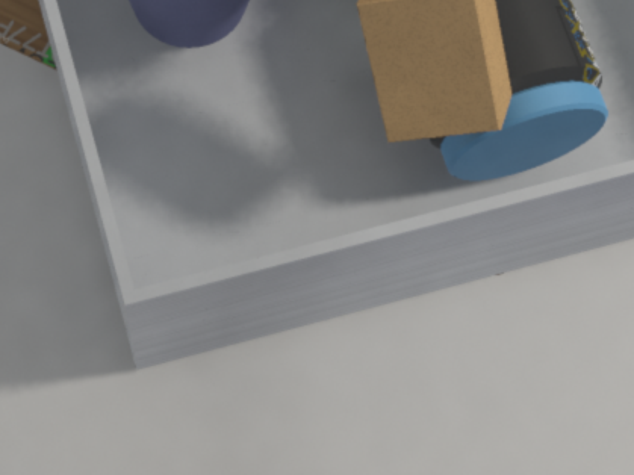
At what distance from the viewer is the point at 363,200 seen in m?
0.72

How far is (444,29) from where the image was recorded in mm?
602

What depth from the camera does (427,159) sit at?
73.2 cm

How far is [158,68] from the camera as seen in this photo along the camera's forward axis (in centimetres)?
73.6

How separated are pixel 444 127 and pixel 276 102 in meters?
0.14

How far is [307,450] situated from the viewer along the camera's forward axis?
0.68 meters

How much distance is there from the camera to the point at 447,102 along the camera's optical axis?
62.0 centimetres

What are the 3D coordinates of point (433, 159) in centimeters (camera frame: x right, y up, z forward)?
(6.2, 4.1, 73.2)

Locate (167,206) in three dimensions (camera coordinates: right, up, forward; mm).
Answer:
(-79, 16, 711)

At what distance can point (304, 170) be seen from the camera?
72.4 cm

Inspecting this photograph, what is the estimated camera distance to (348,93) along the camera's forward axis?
2.430 ft

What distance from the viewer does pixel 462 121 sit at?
623 mm

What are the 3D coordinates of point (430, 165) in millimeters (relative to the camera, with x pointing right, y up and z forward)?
(60, 38, 731)
